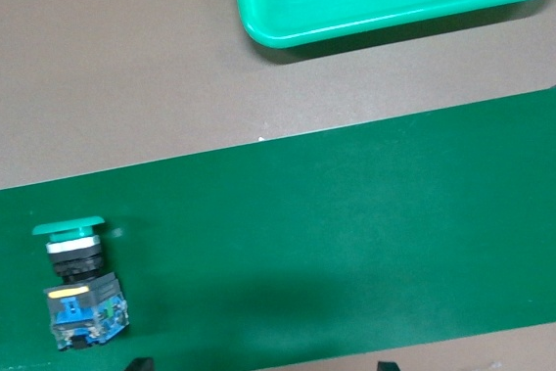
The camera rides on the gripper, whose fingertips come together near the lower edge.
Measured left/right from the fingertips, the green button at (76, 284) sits 0.121 m to the left.
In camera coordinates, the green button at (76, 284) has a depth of 0.230 m.
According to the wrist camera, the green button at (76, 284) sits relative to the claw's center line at 0.020 m up.
